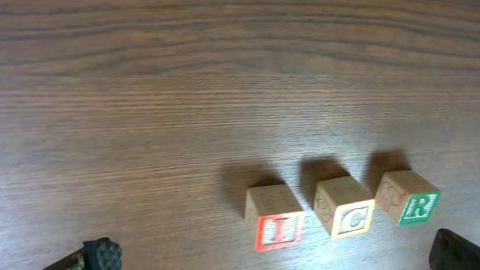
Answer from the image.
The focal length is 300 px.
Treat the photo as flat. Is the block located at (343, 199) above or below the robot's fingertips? Above
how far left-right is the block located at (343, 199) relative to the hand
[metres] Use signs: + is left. -0.053
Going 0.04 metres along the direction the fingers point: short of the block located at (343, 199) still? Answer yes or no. Yes
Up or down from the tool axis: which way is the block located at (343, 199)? down
